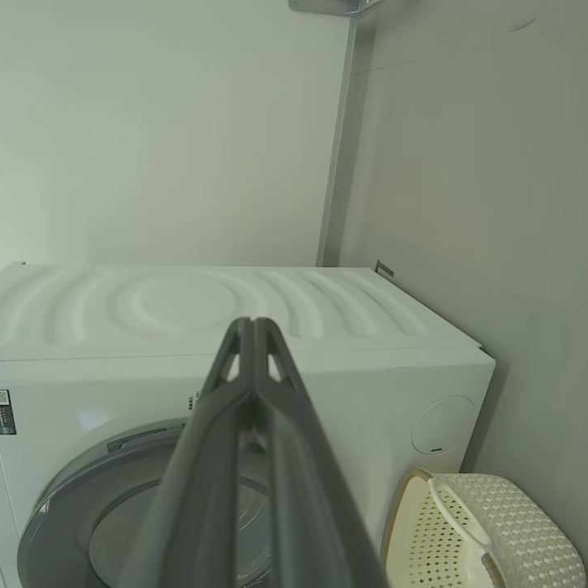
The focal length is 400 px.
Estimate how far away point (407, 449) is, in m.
0.548
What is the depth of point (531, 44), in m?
0.508
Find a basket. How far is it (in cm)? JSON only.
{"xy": [495, 550], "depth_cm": 40.8}
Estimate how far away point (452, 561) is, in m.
0.585
